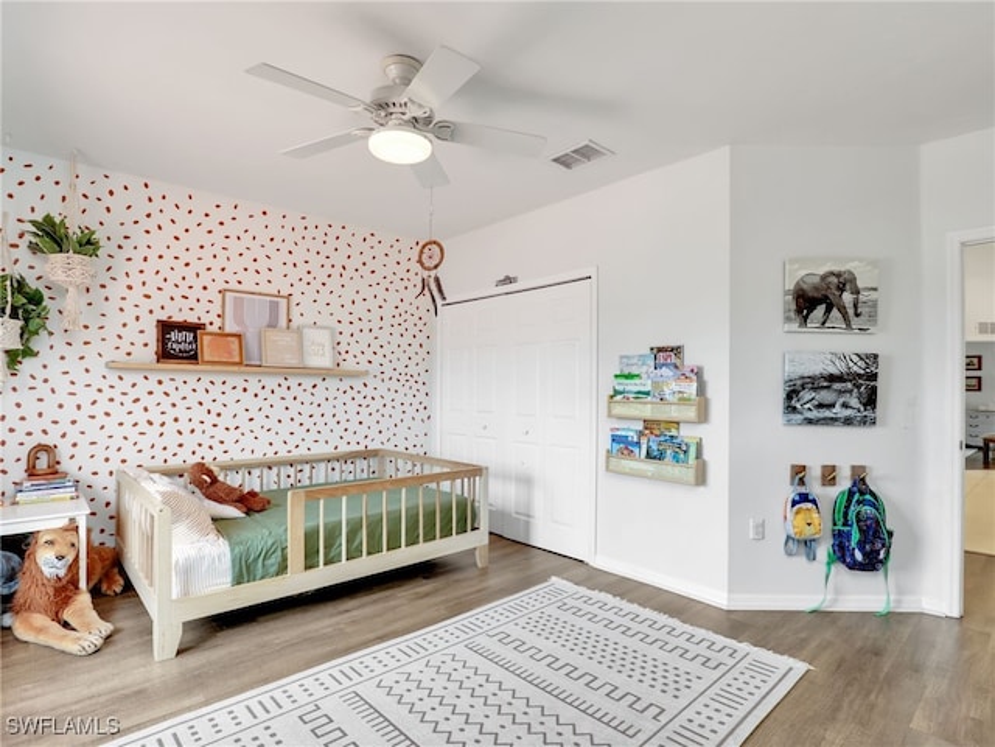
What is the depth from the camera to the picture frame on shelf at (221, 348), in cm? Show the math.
Opposite edges: (197, 348), (244, 348)
Actual size parallel to the image plane ≈ 31.6 cm
Apparent size = 244 - 197 = 47 px
Focal length ≈ 540 px
Distance from the camera = focal length × actual size / apparent size = 540 × 31.6 / 47 = 363.1 cm
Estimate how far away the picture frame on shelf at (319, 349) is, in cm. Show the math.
Opposite edges: (317, 325), (317, 368)
Actual size parallel to the image plane ≈ 33.1 cm
Apparent size = 368 - 325 = 43 px
Distance from the camera = focal length × actual size / apparent size = 540 × 33.1 / 43 = 415.7 cm
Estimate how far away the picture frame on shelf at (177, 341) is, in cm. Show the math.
Opposite edges: (156, 328), (205, 328)
Actual size parallel to the image plane ≈ 32.4 cm
Apparent size = 205 - 156 = 49 px
Distance from the camera = focal length × actual size / apparent size = 540 × 32.4 / 49 = 357.1 cm
